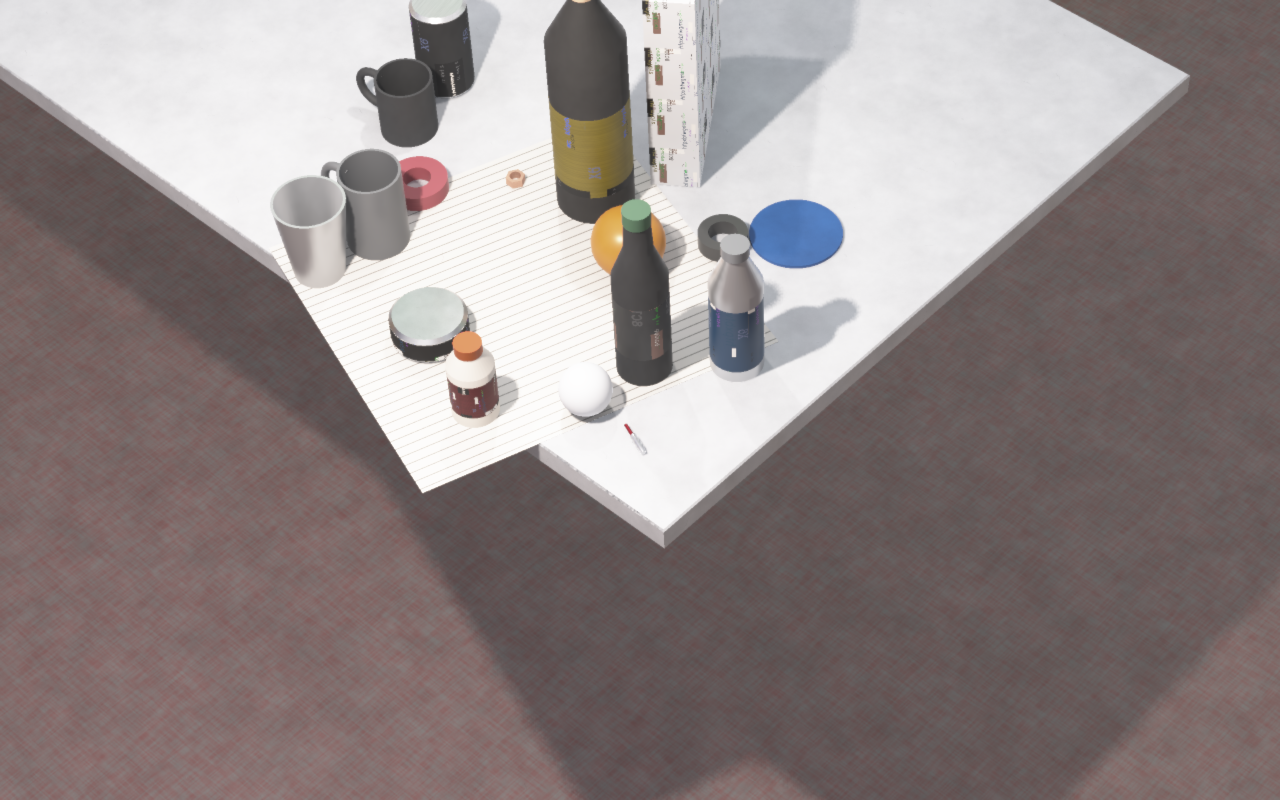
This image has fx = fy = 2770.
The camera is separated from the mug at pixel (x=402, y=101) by 3.11 m.
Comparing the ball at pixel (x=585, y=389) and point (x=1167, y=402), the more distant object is point (x=1167, y=402).
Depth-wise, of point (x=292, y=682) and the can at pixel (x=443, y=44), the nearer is the can at pixel (x=443, y=44).
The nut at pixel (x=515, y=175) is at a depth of 3.12 m.
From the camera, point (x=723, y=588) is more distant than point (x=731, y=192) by 0.67 m.
